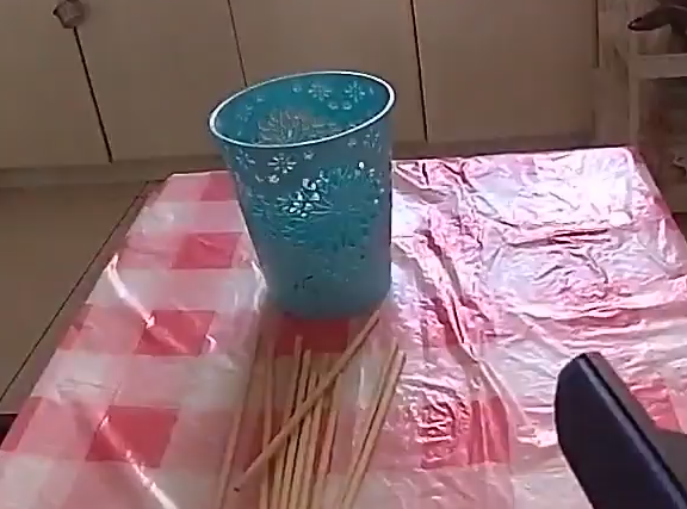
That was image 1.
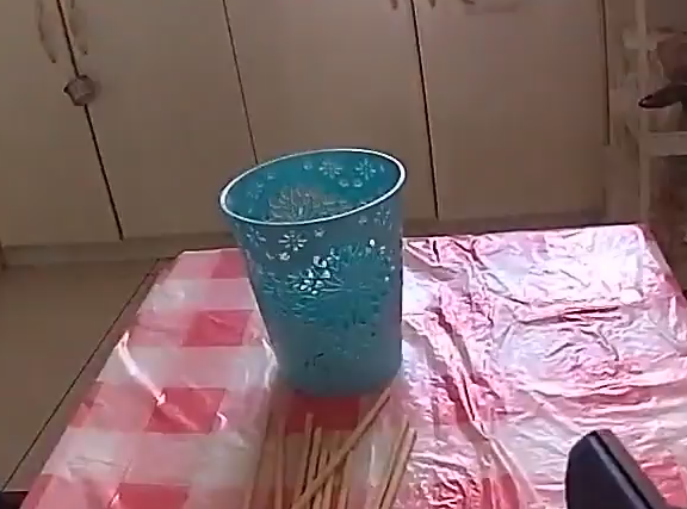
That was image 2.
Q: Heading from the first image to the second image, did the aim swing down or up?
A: up
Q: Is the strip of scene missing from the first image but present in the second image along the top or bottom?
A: top
